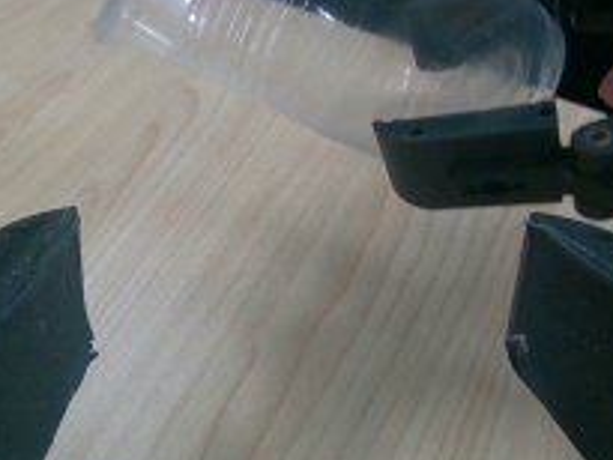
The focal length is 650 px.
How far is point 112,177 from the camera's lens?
271 millimetres

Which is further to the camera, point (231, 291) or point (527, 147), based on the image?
point (231, 291)

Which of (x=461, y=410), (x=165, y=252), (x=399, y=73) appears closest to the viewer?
(x=399, y=73)

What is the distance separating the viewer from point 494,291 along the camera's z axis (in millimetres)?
266

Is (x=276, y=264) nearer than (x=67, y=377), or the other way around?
(x=67, y=377)

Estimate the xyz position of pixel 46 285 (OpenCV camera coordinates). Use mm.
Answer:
(-34, 7, 82)

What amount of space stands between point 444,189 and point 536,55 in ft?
0.121

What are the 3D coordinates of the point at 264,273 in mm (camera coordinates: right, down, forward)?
(-17, 17, 252)

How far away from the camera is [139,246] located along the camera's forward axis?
0.249 metres

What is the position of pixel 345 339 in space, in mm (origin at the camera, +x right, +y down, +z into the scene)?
(13, 40, 238)

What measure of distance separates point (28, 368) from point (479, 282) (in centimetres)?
21.7

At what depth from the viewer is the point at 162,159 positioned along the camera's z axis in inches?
11.18

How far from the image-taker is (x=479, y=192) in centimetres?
15.1

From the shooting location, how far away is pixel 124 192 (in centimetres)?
26.7

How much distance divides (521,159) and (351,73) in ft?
0.133

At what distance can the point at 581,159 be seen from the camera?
13.4cm

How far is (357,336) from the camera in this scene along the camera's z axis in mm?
239

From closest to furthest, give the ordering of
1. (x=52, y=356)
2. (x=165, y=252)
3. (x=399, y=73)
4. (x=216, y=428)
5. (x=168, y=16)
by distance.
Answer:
1. (x=52, y=356)
2. (x=168, y=16)
3. (x=399, y=73)
4. (x=216, y=428)
5. (x=165, y=252)

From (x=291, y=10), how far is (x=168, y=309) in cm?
13.4

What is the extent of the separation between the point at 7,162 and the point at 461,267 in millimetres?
196

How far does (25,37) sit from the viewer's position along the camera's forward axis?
0.329 meters

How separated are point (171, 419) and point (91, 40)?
222 mm

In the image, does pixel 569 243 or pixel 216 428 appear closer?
pixel 569 243
